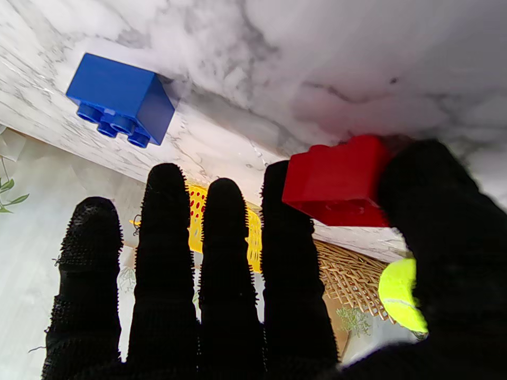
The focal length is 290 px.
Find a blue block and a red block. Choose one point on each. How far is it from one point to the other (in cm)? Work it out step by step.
Blue block: at (120, 100), depth ≈ 10.7 cm
Red block: at (335, 181), depth ≈ 8.2 cm
Offset across the image ≈ 7.7 cm
Depth offset = 10.7 − 8.2 = 2.5 cm
Straight-line distance = √(offset across the image² + depth offset²) = √(7.7² + 2.5²) = 8.1 cm
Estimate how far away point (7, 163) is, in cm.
68.1
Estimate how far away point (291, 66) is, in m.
0.077
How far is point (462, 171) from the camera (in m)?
0.066
